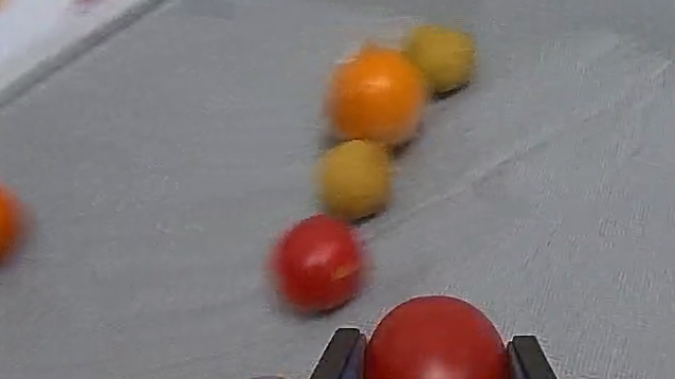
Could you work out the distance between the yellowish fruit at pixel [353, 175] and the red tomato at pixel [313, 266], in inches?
1.6in

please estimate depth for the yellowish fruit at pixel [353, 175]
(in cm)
26.1cm

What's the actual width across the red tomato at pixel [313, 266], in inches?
1.1in

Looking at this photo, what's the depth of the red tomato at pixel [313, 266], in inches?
9.1in

